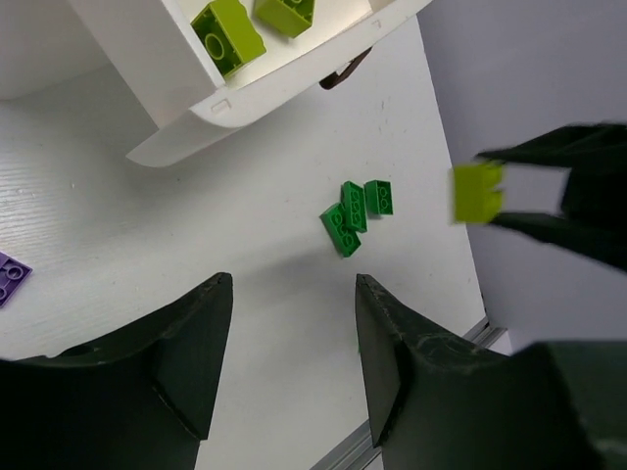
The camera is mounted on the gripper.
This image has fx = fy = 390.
If the small yellow-green lego seen at (477, 201) stays put and the purple lego seen at (16, 268) is nudged so they touch, which way is the purple lego seen at (16, 268) nudged, left or right, as the camera sees it? Return JSON.
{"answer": "right"}

Sweeping across the image from its right edge, which of the small yellow-green lego seen at (477, 201) or the purple lego seen at (16, 268) would the gripper draw level with first? Return JSON.
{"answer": "the small yellow-green lego"}

